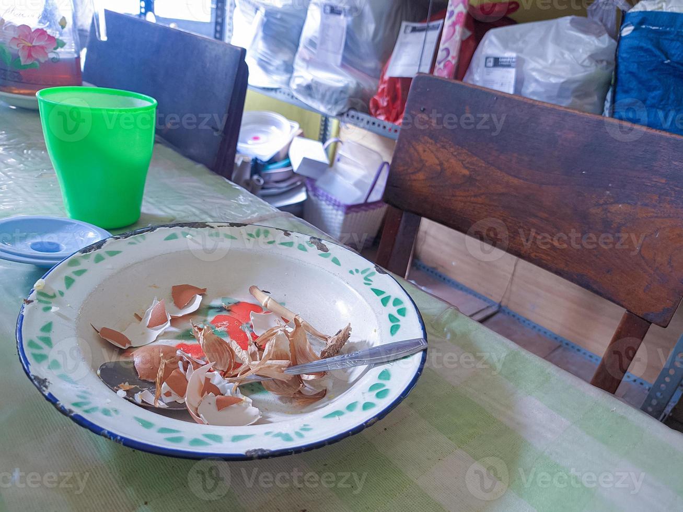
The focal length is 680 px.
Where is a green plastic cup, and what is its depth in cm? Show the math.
Pixel: (100, 149)
Opposite edges: (84, 86), (116, 227)
Apparent span = √((116 − 84)² + (227 − 86)²) = 145 px
Physical span ≈ 10.5 cm
Depth = focal length × physical span / apparent span = 680 × 10.5 / 145 = 49.2 cm
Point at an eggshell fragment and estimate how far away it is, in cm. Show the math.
Pixel: (218, 399)
Opposite edges: (188, 382), (254, 421)
Apparent span = √((254 − 188)² + (421 − 382)²) = 77 px
Physical span ≈ 4.1 cm
Depth = focal length × physical span / apparent span = 680 × 4.1 / 77 = 36.2 cm
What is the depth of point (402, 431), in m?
0.38
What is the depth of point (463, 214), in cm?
58.0
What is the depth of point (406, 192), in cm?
61.1
